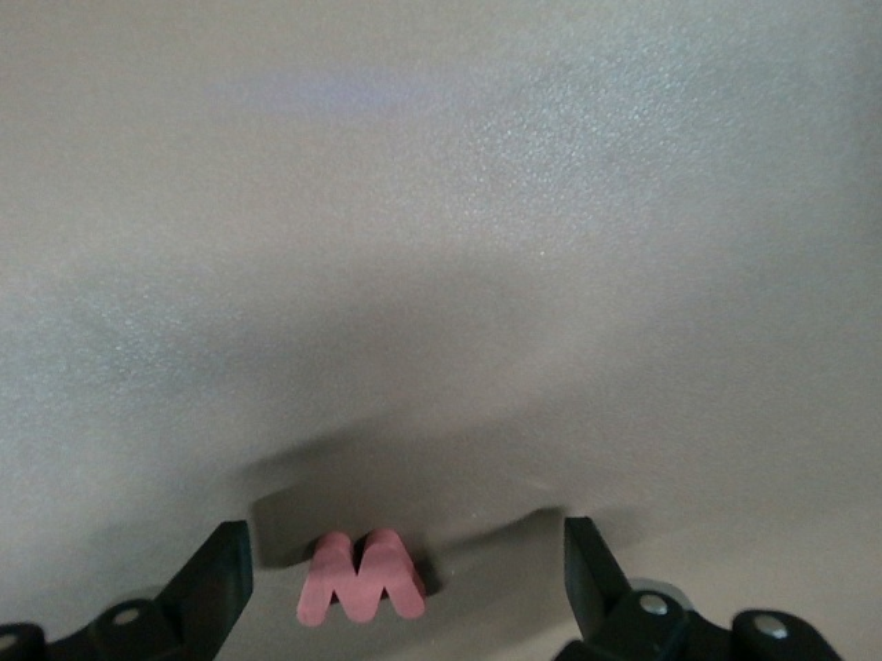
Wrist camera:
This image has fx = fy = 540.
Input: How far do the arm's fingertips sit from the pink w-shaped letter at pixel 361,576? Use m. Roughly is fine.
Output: 0.02 meters from the fingertips.
